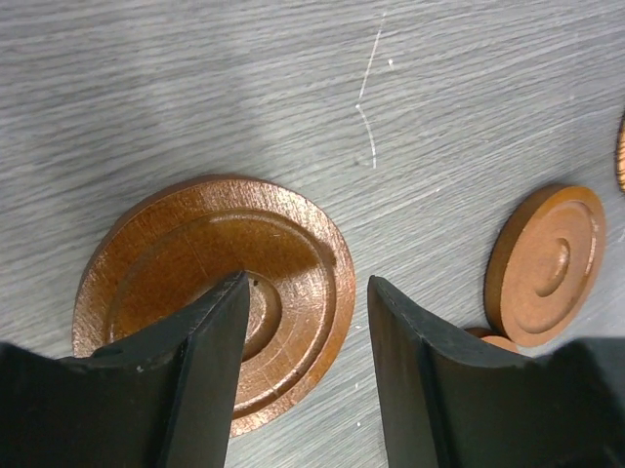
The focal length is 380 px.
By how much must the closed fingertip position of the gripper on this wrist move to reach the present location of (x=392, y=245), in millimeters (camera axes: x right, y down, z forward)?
(41, -12, 39)

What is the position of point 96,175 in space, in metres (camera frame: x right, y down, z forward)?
(-0.069, -0.019, 0.121)

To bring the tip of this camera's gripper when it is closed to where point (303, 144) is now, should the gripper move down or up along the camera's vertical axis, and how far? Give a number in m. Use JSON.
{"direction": "up", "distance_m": 0.053}

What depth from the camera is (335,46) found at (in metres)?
0.147

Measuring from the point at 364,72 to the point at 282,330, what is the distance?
0.111 m

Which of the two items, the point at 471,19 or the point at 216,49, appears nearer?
the point at 216,49

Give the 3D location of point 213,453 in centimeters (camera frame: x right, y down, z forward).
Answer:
(-2.5, 5.4, 9.4)

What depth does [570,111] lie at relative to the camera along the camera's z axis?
226mm

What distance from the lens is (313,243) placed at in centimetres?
15.3

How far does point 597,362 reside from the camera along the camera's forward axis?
34mm

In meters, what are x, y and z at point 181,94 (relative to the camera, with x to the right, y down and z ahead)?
(-0.044, -0.047, 0.126)

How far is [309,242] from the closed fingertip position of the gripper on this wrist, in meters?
0.015

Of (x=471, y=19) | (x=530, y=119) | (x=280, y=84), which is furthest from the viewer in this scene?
(x=530, y=119)

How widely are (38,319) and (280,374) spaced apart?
91mm

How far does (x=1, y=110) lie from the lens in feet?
0.348

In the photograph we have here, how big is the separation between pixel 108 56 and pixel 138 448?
0.109 meters

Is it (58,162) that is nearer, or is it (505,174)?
(58,162)

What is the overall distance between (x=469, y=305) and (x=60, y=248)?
21.1 cm

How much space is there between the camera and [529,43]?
0.195 metres

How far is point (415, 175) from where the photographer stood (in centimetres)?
18.3

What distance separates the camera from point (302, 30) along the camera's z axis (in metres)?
0.139

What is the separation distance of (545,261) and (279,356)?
7.29 inches

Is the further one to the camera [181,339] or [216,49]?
[216,49]

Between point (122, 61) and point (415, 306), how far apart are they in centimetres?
11.4

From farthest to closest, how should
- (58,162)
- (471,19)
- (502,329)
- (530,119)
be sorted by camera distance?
(502,329) → (530,119) → (471,19) → (58,162)

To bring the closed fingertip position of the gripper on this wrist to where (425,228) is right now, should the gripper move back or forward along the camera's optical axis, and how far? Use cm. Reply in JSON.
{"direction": "forward", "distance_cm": 4.6}

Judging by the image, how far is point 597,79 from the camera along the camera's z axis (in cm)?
22.9
